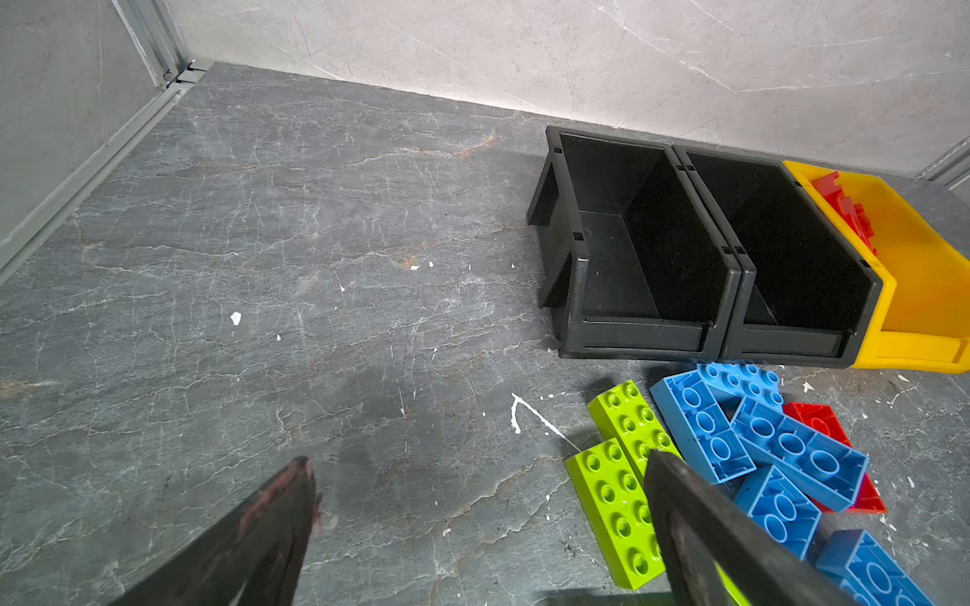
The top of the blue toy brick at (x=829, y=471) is 0.035 m above the table.
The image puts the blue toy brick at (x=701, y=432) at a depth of 0.227 m.
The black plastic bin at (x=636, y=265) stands 0.080 m high.
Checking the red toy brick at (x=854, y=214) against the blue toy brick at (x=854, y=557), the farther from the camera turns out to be the red toy brick.
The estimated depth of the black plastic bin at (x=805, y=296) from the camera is 0.294 m.
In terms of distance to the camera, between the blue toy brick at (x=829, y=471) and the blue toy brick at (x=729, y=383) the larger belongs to the blue toy brick at (x=729, y=383).
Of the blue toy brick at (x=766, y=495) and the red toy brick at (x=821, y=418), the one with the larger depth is the red toy brick.
